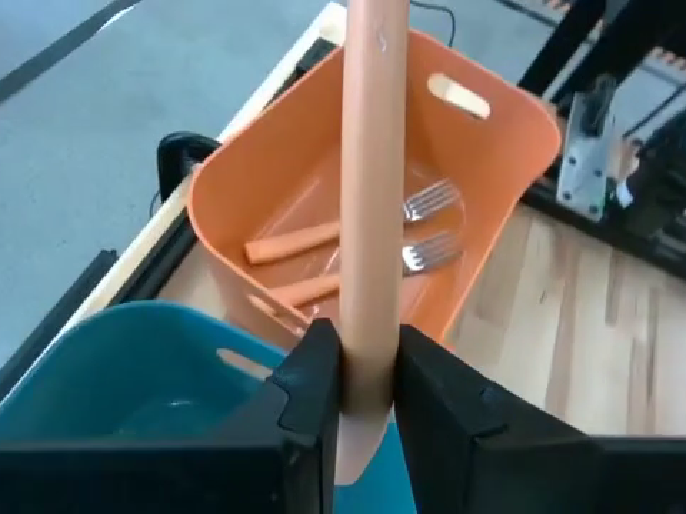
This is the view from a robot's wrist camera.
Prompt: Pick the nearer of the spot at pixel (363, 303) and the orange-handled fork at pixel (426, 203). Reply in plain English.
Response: Depth-wise, of the spot at pixel (363, 303) and the orange-handled fork at pixel (426, 203), the nearer is the spot at pixel (363, 303).

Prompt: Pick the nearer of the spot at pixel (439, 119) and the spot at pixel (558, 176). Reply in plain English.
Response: Depth-wise, of the spot at pixel (439, 119) and the spot at pixel (558, 176), the nearer is the spot at pixel (439, 119).

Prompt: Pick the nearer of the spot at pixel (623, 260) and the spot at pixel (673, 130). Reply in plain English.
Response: Depth-wise, of the spot at pixel (623, 260) and the spot at pixel (673, 130), the nearer is the spot at pixel (673, 130).

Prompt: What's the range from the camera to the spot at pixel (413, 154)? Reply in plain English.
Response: The distance from the camera to the spot at pixel (413, 154) is 0.459 metres.

